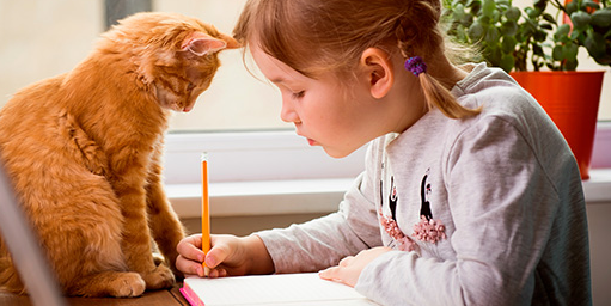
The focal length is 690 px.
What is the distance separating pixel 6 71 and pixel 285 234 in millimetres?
691

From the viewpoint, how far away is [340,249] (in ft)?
3.56

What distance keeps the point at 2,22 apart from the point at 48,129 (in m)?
0.53

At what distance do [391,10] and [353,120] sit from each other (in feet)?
0.50

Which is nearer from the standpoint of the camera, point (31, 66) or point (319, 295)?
point (319, 295)

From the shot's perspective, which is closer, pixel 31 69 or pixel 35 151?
pixel 35 151

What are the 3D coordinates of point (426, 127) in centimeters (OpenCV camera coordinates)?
(16, -3, 91)

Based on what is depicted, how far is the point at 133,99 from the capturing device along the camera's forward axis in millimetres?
956

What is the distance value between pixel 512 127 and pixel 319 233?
38cm

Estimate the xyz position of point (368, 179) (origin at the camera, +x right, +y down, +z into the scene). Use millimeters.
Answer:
(99, 42, 1083)

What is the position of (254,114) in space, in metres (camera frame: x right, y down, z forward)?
(-0.11, -0.09, 1.53)

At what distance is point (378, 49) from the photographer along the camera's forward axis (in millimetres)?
875

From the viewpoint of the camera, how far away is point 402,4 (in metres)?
0.87

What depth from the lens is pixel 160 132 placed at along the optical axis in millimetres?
1000

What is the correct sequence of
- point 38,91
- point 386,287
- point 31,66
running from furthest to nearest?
point 31,66, point 38,91, point 386,287

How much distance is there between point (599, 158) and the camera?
1646 mm

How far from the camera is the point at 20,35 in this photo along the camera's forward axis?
1.37 meters

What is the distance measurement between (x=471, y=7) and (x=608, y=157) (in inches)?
22.0

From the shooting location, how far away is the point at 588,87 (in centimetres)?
140

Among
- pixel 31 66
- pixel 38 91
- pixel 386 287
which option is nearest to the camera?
pixel 386 287

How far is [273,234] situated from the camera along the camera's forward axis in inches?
42.2

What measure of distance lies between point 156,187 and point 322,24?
15.1 inches
